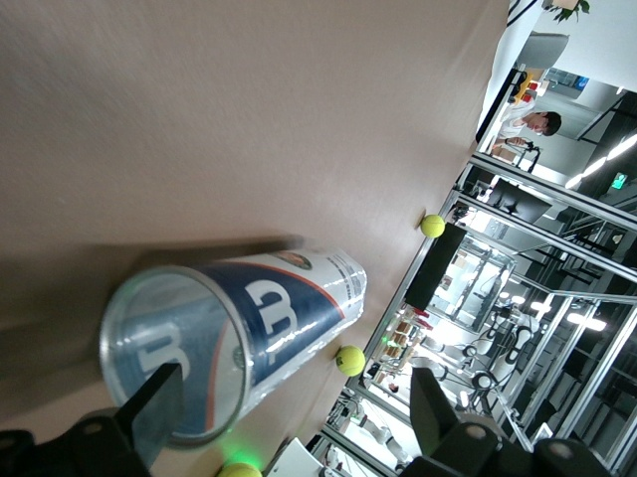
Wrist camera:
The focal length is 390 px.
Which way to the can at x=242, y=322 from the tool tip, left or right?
left
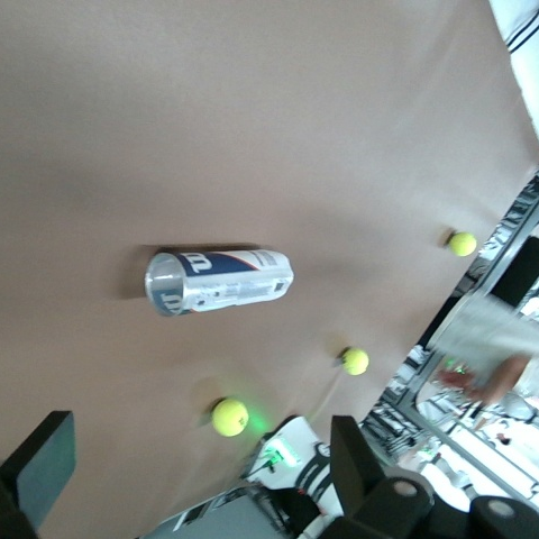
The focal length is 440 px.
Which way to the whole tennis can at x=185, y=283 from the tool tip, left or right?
left
